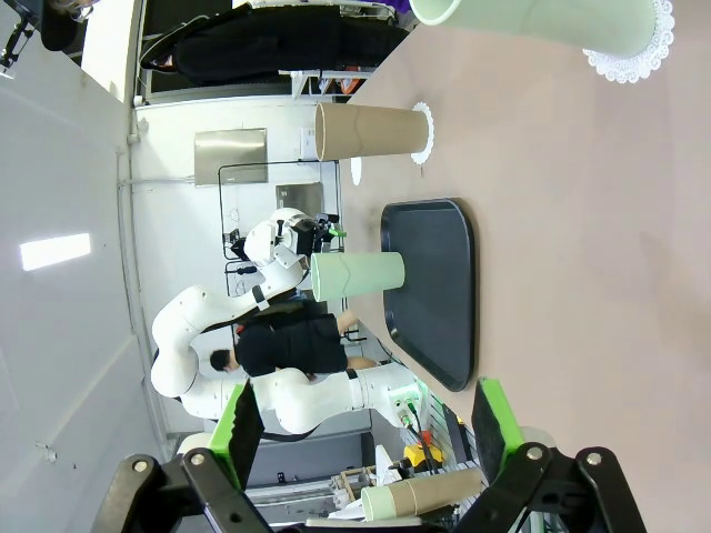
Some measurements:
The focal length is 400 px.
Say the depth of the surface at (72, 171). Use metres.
Maybe 2.492 m.
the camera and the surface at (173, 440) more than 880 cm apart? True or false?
false
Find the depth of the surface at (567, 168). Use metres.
Looks like 0.305 m.
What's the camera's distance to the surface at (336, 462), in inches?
Looks like 197.6 in.
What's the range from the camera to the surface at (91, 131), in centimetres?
I'd estimate 278.2 cm.
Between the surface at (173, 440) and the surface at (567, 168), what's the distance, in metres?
About 5.106 m apart.
